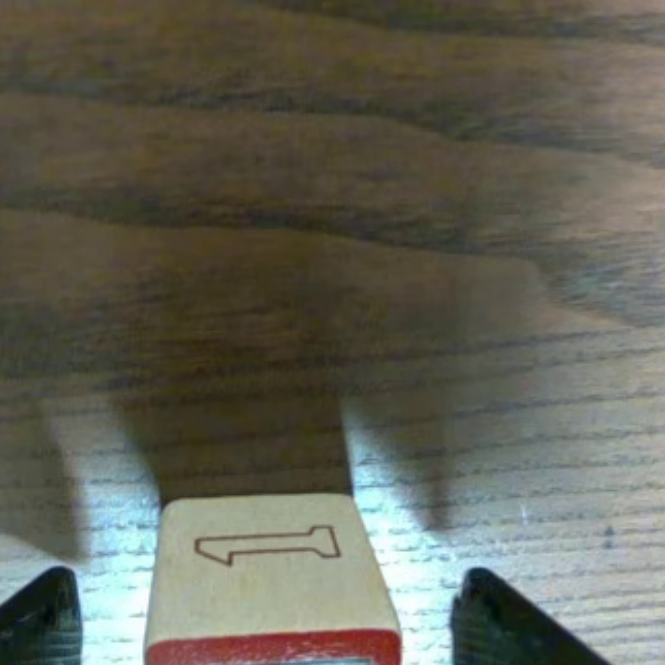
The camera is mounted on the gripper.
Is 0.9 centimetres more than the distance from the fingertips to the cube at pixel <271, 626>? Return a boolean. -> false
